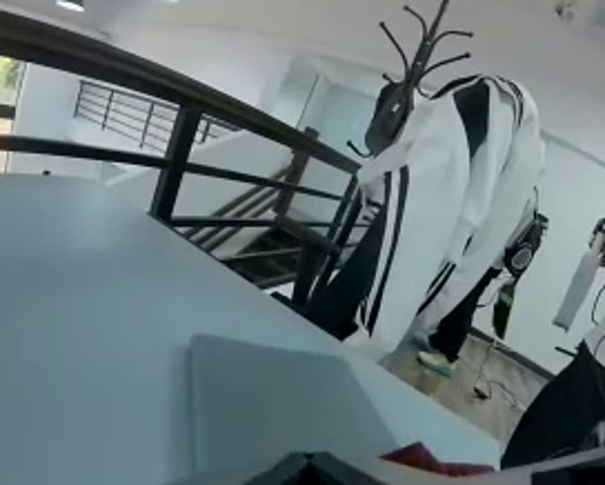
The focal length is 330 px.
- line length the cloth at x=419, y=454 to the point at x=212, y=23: 5.59 m
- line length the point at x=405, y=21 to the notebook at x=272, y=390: 4.23 m
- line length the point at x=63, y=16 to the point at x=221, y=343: 7.31 m
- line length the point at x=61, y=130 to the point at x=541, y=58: 7.24 m
